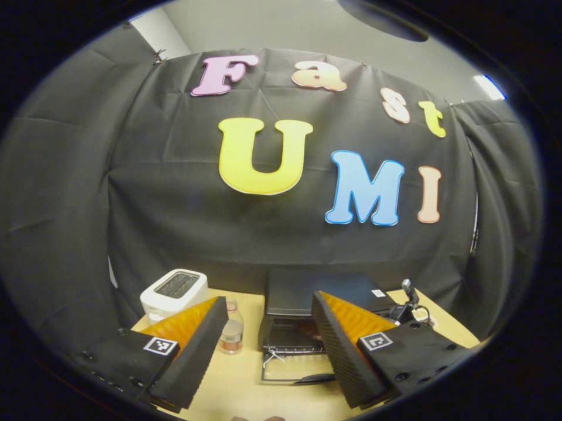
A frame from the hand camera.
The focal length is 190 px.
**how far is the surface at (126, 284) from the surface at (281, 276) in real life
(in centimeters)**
about 81.6 centimeters

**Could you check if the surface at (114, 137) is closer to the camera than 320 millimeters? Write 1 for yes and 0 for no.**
0

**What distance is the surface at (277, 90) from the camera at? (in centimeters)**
about 64.2 centimeters

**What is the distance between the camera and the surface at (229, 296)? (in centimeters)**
about 67.9 centimeters

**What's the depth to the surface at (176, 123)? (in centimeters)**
about 60.7 centimeters

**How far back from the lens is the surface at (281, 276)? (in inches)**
about 21.2 inches

